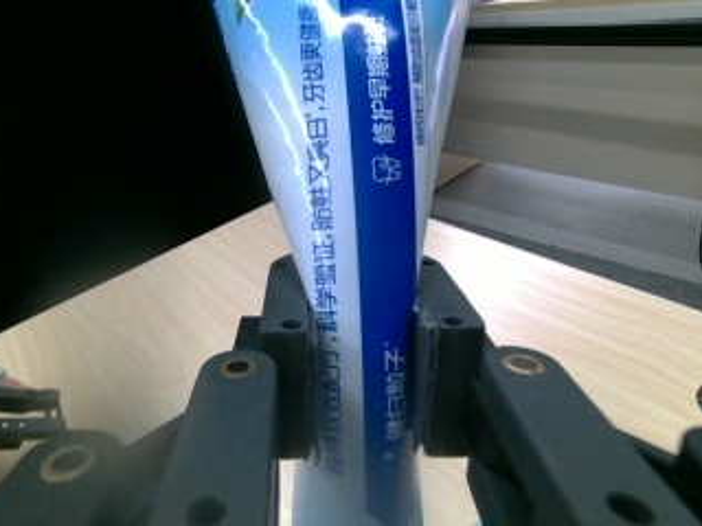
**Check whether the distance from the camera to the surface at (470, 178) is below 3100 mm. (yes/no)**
yes

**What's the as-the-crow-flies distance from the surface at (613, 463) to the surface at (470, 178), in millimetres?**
2221 mm

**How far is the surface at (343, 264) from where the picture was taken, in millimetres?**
81 mm

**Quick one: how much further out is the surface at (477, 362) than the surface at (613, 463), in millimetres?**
25 mm

